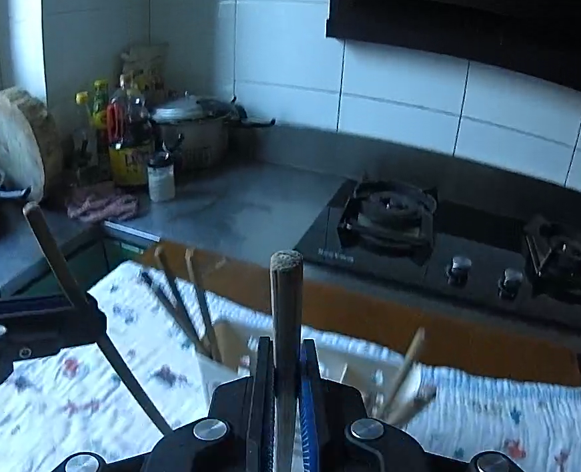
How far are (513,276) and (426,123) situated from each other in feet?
1.621

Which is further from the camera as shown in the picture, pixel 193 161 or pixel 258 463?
pixel 193 161

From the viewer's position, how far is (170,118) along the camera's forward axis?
1016 mm

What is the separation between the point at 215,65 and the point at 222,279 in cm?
77.4

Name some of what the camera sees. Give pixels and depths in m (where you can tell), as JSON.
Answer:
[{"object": "black two-burner gas hob", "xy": [469, 255]}, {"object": "grey counter", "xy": [242, 208], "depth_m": 0.935}, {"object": "lidded pot", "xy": [195, 128], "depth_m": 1.038}, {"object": "round chopping block", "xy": [22, 141], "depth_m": 0.779}, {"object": "pale holder", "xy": [229, 362]}, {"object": "white cloth", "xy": [515, 415], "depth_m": 0.437}]

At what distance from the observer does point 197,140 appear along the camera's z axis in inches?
41.72

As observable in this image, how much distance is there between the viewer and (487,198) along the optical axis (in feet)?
3.292

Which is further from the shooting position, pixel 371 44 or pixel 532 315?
pixel 371 44

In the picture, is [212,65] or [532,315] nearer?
[532,315]

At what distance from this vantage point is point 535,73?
788mm

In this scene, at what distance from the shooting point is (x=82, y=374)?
0.466 meters

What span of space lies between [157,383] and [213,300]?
0.183 m

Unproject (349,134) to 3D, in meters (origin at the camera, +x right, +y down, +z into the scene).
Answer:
(0.162, -0.276, 1.091)

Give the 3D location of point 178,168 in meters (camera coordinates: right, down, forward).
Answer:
(-0.308, -0.187, 1.096)

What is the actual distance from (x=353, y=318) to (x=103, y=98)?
0.847 metres

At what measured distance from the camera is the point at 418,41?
873 millimetres

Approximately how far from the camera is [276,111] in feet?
3.820

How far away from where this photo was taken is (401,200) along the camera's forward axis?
910 millimetres
